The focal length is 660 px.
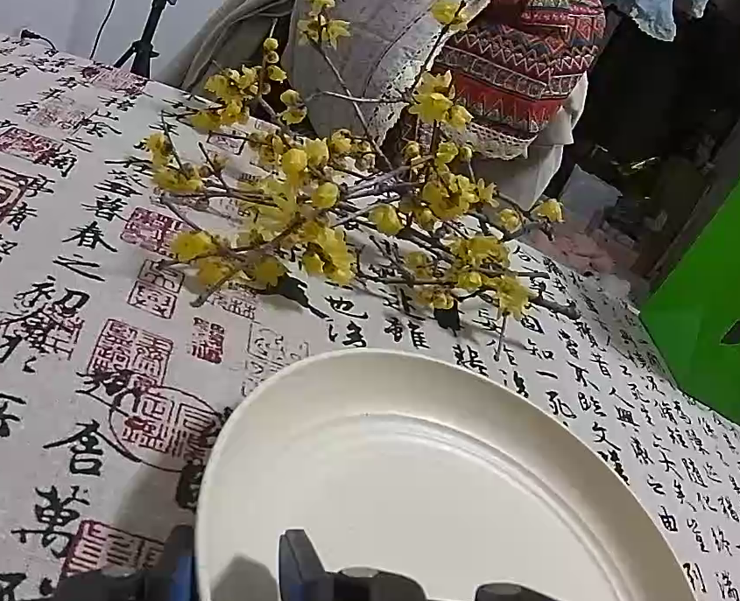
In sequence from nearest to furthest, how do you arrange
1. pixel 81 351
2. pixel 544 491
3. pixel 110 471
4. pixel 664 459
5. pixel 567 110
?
1. pixel 110 471
2. pixel 81 351
3. pixel 544 491
4. pixel 664 459
5. pixel 567 110

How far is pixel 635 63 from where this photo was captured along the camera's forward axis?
9.884 feet

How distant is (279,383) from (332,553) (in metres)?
0.053

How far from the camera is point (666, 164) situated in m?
3.767

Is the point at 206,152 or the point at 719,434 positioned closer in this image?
the point at 206,152

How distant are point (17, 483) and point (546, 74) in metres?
0.925

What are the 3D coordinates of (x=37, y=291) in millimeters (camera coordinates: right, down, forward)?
(-120, -5, 217)

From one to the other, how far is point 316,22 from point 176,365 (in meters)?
0.255

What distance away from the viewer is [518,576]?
0.210 meters

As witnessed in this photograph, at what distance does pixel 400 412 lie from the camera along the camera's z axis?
0.783ft

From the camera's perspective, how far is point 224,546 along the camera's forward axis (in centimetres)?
15.2

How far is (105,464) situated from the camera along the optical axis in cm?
17.5

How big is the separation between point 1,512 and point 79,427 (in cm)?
4.1

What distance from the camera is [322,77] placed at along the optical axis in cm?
83.2

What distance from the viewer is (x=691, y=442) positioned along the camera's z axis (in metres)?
0.413

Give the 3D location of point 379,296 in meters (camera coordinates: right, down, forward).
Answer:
(0.005, -0.002, 0.337)

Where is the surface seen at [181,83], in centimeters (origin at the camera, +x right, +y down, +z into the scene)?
(-30.3, -37.6, 104.0)

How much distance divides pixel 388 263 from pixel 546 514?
0.176 m

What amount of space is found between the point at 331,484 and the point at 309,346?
8.2cm

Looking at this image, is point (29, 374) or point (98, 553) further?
point (29, 374)

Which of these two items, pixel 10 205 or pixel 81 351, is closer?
pixel 81 351

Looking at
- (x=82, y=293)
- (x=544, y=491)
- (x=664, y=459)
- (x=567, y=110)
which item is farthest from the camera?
(x=567, y=110)

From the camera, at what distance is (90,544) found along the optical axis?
0.498 feet
